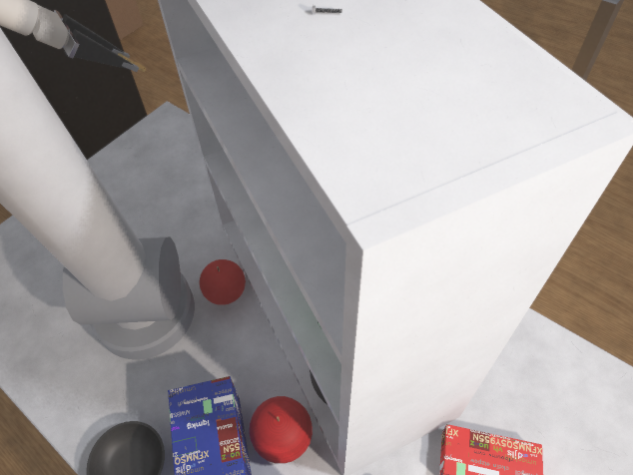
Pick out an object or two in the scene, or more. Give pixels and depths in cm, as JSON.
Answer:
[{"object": "bowl", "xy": [125, 462], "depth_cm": 63.1}, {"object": "box", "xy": [492, 463], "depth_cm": 60.1}]

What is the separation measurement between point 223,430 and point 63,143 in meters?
0.34

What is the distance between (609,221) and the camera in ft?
6.13

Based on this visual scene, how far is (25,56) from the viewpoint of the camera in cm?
150.1

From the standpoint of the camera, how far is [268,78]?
308 millimetres

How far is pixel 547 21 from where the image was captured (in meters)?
2.55

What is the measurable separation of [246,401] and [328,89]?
48.6 cm

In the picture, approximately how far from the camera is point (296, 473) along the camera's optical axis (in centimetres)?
62.6

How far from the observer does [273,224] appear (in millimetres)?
437

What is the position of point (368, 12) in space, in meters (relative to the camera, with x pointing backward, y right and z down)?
(-0.344, 0.034, -0.146)

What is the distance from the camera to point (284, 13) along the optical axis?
346mm

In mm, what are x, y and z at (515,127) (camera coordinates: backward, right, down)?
(-279, 103, -57)

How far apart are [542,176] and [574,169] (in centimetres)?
2.3

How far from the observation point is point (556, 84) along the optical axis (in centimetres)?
29.7
